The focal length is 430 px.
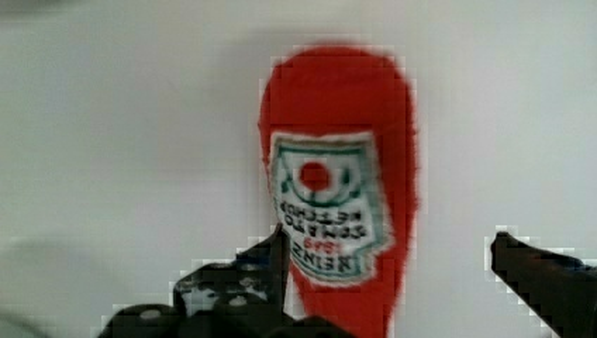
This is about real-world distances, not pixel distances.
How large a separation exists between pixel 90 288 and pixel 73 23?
0.126m

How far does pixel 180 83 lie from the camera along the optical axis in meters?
0.206

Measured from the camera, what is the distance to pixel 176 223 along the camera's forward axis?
21.4cm

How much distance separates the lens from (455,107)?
21.3 centimetres

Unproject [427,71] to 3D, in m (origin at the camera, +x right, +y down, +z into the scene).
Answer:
(0.059, -0.045, 0.211)

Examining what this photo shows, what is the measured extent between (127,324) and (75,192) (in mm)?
145

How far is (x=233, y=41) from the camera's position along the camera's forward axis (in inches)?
8.11

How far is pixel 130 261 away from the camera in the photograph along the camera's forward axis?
0.213 m

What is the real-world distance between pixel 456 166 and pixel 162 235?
14.8 centimetres

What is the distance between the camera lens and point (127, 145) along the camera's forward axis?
0.697 feet

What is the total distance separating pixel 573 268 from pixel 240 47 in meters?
0.161

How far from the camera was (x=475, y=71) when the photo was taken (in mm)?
211

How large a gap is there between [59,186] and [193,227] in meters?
0.068

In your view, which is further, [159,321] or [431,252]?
[431,252]

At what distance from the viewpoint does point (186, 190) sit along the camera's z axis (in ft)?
0.703

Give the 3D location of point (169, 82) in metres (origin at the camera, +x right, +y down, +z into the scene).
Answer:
(-0.064, -0.039, 0.205)

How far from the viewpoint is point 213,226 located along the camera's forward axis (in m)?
0.214

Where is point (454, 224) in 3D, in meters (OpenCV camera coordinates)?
(0.073, 0.029, 0.213)

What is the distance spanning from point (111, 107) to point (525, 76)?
0.199 meters

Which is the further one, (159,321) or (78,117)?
(78,117)

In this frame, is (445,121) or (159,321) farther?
(445,121)
